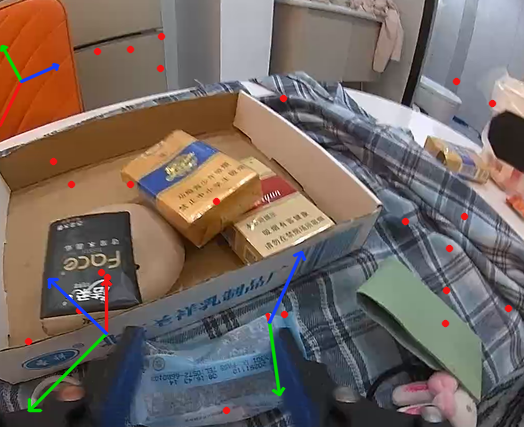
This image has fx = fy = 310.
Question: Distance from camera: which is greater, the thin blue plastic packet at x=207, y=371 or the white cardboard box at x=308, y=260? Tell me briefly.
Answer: The white cardboard box, it's more distant.

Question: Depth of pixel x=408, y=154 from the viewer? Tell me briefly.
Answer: About 26.9 cm from the camera.

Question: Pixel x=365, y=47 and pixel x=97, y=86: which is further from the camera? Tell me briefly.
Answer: The farther one is pixel x=365, y=47.

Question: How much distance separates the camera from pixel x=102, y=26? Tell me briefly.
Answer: Looks like 73.6 cm.

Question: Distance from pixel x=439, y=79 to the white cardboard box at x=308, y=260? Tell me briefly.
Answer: Roughly 352.1 cm in a straight line.

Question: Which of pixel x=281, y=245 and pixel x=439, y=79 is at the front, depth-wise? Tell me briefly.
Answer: Pixel x=281, y=245 is nearer the lens.

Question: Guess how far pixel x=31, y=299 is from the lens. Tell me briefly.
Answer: Somewhere near 14.6 cm.

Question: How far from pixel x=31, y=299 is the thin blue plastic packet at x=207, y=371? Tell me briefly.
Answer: The distance is about 12.4 cm.

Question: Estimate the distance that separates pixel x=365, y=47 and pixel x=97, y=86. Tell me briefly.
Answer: 136.8 cm or so.

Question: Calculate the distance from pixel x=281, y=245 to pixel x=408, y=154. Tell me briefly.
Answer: They're about 17.7 cm apart.

